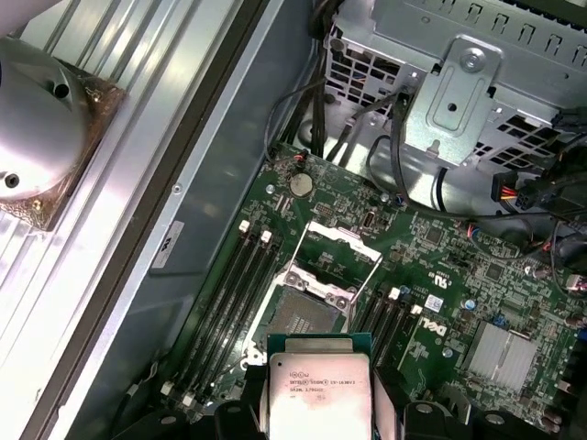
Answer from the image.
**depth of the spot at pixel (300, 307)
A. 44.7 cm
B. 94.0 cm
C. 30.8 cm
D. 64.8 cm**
C

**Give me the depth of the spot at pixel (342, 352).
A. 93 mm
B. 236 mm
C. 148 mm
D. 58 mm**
C

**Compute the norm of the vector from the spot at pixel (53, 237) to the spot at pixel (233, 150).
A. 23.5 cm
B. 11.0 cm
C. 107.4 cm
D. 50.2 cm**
A

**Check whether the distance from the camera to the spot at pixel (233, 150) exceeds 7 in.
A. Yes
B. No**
A

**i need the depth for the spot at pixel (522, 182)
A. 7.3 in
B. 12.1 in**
B

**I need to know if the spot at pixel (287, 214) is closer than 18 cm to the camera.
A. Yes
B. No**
B

